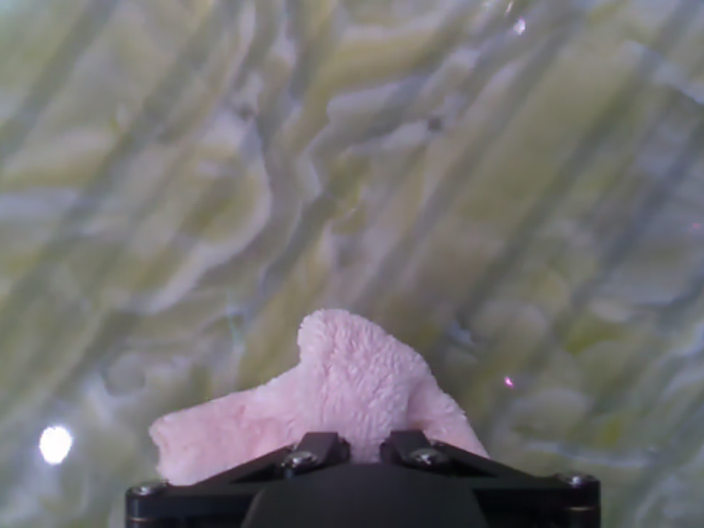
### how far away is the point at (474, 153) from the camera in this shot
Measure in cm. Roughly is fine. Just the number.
29

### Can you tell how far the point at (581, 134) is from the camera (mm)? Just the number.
289

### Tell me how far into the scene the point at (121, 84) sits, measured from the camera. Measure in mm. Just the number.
276

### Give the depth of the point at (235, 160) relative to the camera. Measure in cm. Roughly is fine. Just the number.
28

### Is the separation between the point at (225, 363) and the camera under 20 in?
yes

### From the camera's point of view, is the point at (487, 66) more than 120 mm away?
yes

